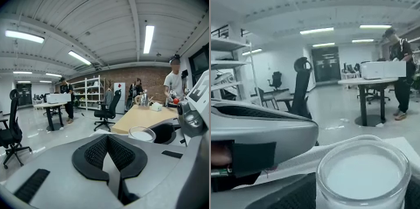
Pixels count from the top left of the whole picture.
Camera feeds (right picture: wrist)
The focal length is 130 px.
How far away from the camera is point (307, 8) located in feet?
10.764

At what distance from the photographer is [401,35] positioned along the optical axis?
475.4 centimetres

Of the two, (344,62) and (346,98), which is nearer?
(346,98)

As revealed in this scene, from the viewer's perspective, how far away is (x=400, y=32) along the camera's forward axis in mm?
4757

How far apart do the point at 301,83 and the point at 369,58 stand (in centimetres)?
506.4

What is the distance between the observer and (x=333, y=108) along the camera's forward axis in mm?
3297

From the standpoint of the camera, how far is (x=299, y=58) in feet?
4.666

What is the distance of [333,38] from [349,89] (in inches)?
93.68

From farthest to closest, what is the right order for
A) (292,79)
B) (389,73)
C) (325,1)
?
(292,79) > (325,1) > (389,73)

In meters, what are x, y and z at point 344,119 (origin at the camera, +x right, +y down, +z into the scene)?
(0.541, 0.284, 2.472)

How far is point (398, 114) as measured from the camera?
2.050m

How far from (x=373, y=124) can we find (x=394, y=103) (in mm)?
1327

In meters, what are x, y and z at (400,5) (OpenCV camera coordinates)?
(2.175, -2.925, 2.751)

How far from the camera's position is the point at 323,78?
606.2cm

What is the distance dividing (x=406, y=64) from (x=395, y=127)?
1.071 m

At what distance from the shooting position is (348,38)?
17.169 ft

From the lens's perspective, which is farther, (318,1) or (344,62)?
(344,62)

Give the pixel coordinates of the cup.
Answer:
(364,176)
